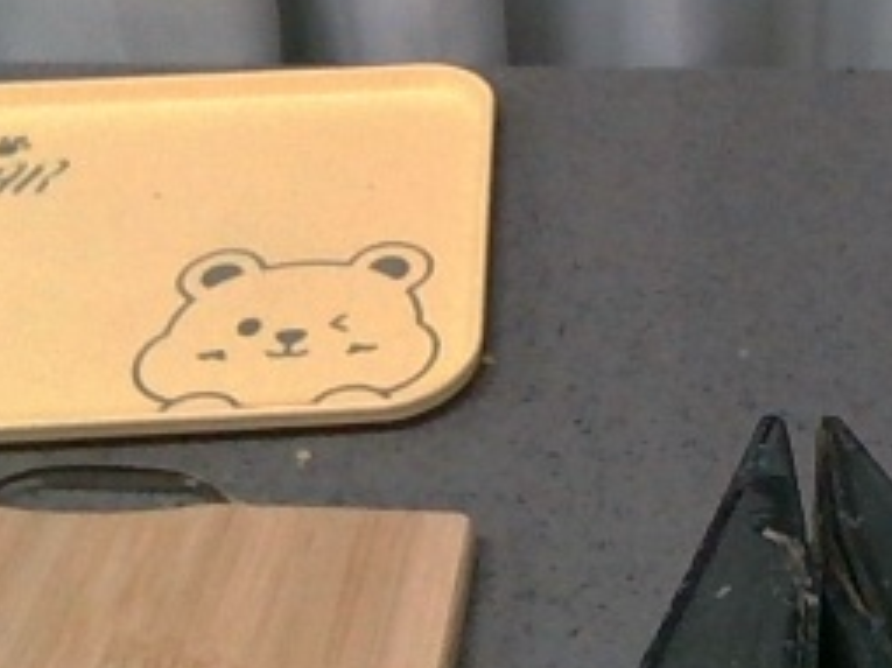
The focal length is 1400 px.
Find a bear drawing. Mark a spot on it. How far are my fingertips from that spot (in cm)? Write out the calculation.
Where the fingertips would meet: at (758, 455), depth: about 10.0 cm
Bear drawing: at (292, 334), depth: about 50.5 cm
Forward = object depth - fingertip depth = 50.5 - 10.0 = 40.5 cm
Right of the fingertips: about -13.7 cm
Down from the fingertips: about 4.7 cm
Total distance = sqrt(forward^2 + right^2 + down^2) = sqrt(40.5^2 + (-13.7)^2 + 4.7^2) = 43.0 cm
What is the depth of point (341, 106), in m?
0.65
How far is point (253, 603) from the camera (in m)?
0.38
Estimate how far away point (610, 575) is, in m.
0.41
